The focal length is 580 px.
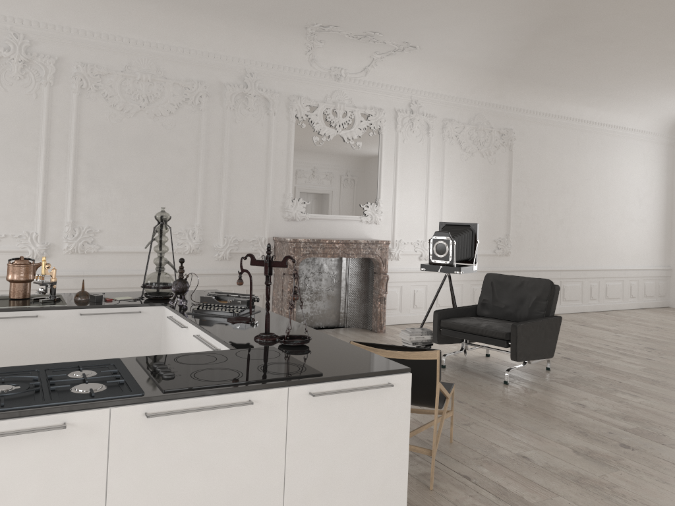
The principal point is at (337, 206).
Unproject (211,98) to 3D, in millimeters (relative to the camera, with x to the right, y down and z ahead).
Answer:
(-1545, -1321, 7130)

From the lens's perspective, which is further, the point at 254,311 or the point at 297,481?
the point at 254,311

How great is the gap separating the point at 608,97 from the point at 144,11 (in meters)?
7.81

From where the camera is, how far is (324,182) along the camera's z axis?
791 centimetres

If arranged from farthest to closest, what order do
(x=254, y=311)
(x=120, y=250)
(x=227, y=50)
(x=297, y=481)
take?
1. (x=227, y=50)
2. (x=120, y=250)
3. (x=254, y=311)
4. (x=297, y=481)

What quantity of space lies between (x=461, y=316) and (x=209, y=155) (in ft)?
11.6

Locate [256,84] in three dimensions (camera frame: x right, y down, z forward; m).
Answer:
(-1.02, -1.54, 7.37)

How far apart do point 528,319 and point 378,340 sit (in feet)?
6.56

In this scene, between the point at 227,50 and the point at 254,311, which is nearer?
the point at 254,311

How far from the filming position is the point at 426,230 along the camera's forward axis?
8.74 meters

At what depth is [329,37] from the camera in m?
7.44

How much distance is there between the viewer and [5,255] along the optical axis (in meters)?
6.06

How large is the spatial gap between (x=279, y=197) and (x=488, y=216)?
3662mm

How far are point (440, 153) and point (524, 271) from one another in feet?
8.50

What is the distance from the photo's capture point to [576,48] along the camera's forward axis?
294 inches

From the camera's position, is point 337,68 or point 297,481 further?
point 337,68

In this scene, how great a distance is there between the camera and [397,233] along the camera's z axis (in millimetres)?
8500

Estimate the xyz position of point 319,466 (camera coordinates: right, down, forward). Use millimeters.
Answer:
(-70, 1011, 2262)

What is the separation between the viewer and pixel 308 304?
7.91m

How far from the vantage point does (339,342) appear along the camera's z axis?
2.94m

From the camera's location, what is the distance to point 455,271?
262 inches

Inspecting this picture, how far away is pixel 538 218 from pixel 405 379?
26.7ft

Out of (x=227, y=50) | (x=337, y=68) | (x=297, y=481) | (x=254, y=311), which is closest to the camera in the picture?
(x=297, y=481)
